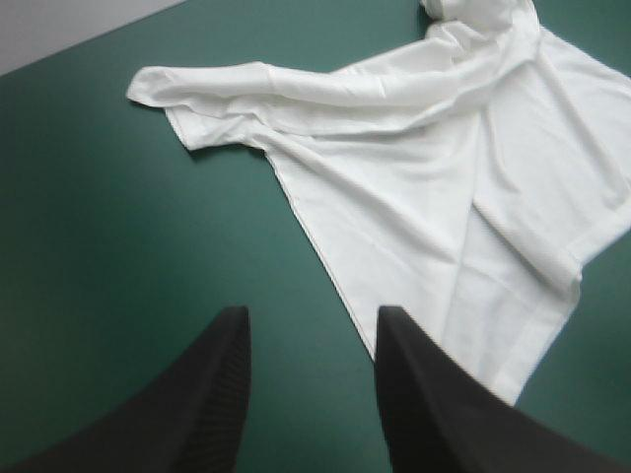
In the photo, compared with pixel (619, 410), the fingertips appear higher.
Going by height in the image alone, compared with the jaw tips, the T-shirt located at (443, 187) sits higher.
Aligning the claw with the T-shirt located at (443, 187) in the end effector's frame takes 13.8 centimeters right and 8.3 centimeters down.
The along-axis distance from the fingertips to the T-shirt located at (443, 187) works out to 37.9 centimeters.
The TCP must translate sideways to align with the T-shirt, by 13.8 centimeters right.
